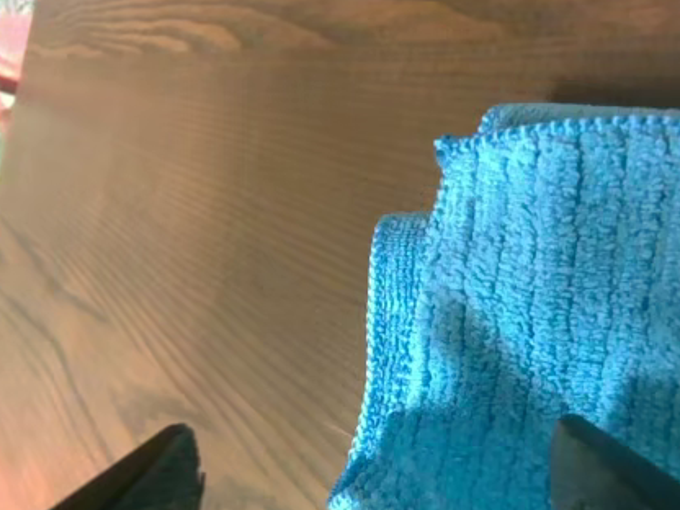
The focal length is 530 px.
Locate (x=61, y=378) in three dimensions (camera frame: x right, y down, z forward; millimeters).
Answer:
(-213, 94, 410)

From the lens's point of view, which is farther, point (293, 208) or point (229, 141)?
point (229, 141)

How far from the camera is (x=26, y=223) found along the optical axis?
535 millimetres

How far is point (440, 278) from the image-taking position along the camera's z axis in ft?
0.396

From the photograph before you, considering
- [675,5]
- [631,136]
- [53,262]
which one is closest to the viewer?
[631,136]

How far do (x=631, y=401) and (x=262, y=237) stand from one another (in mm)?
170

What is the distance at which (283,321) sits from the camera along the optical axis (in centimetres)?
22.2

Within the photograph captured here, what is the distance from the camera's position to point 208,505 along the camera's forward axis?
9.63 inches

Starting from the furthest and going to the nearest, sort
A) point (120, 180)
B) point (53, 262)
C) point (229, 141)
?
point (53, 262) > point (120, 180) > point (229, 141)

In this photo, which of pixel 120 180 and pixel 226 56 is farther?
pixel 120 180

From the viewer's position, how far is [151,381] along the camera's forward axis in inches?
11.90

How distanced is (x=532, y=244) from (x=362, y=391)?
96 mm

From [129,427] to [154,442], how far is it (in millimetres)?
260

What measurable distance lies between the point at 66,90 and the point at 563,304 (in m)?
0.511

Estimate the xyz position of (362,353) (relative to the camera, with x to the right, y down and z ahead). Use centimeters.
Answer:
(0.8, 3.5, 18.8)

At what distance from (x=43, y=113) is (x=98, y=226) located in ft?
0.749

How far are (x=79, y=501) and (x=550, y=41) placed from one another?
15.6 cm

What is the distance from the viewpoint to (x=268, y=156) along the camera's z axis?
0.806 ft

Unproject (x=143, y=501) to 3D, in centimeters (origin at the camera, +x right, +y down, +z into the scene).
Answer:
(-2.7, 3.4, 7.4)

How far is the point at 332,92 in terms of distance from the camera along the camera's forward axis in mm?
219

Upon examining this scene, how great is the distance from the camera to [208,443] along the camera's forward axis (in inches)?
9.89

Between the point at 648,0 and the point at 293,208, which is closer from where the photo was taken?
the point at 648,0

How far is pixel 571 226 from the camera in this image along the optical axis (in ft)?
0.353
